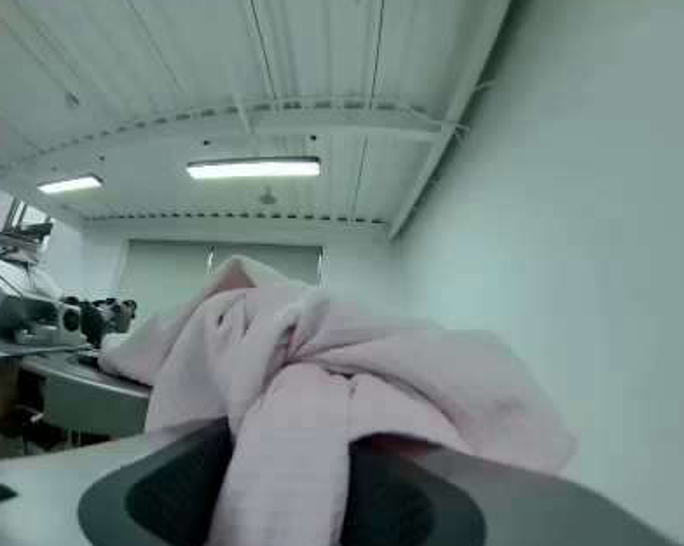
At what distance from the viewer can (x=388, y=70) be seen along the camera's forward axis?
1.636 meters

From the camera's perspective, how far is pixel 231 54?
1427 millimetres

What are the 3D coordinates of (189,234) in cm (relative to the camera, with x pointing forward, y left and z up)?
(378.1, 246.0, 65.9)

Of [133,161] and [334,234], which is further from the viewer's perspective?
[334,234]

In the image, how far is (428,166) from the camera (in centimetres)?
232.7

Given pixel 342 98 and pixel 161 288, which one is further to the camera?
pixel 161 288

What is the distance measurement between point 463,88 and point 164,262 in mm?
4581

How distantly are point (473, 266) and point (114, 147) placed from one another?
335.6 centimetres

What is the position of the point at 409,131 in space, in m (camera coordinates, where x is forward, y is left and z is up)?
(1.954, -0.554, 1.096)

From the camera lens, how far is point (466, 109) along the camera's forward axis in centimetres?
189.8

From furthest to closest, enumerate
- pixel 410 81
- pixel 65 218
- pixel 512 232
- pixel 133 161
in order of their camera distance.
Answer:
1. pixel 65 218
2. pixel 133 161
3. pixel 410 81
4. pixel 512 232

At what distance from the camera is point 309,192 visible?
10.656 feet

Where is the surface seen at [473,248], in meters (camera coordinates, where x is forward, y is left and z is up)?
(1.839, -0.940, 0.175)

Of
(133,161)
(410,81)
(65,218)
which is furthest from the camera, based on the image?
(65,218)

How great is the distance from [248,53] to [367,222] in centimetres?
279.7

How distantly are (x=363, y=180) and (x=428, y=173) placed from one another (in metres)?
0.807

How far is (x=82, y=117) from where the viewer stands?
1595 mm

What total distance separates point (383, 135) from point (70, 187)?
11.724 ft

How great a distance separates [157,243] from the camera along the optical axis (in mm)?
3914

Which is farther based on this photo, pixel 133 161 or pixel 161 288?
pixel 161 288

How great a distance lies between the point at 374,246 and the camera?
12.894 feet

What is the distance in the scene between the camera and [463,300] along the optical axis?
6.258 feet

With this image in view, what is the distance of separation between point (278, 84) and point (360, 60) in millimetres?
631
